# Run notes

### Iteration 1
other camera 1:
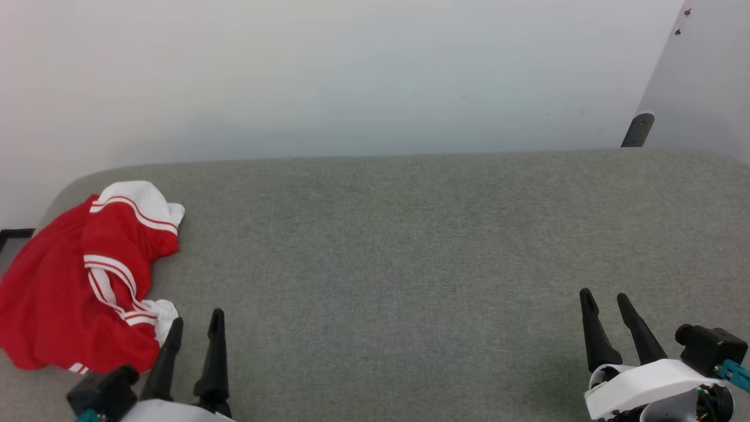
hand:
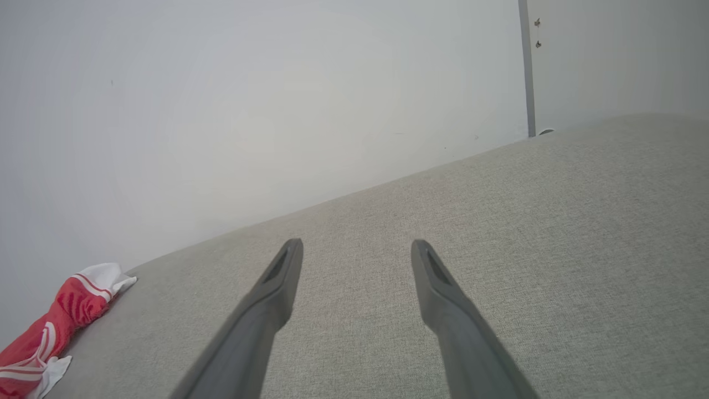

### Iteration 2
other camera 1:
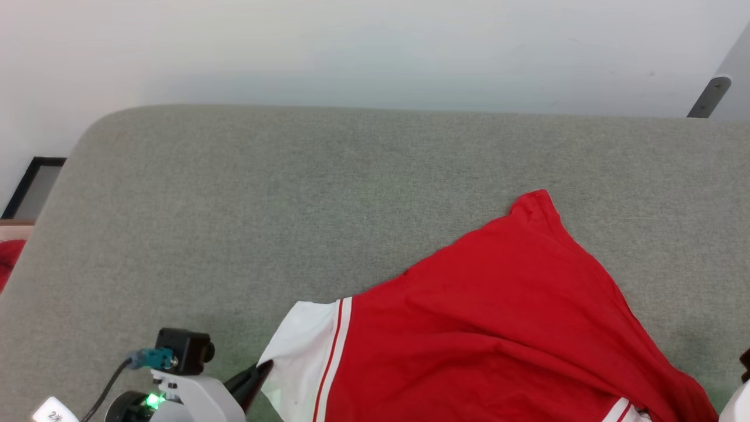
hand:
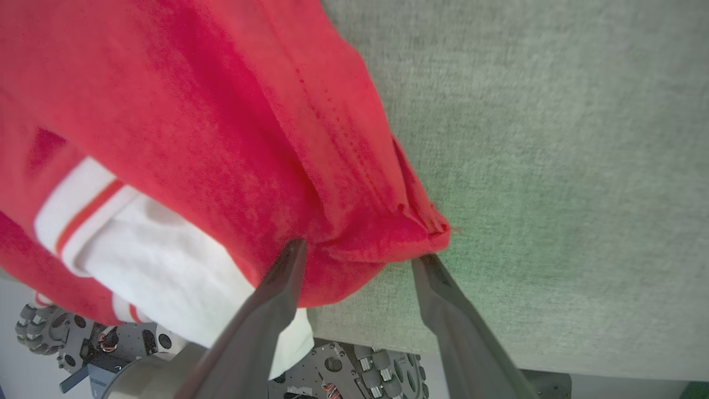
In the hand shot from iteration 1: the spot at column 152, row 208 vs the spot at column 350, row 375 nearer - The spot at column 350, row 375
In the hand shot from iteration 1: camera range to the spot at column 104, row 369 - 30.9 cm
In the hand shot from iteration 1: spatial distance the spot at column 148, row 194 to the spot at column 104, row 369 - 50.6 cm
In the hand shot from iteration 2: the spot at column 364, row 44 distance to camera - 9.7 cm
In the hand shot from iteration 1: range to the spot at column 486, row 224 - 26.3 cm
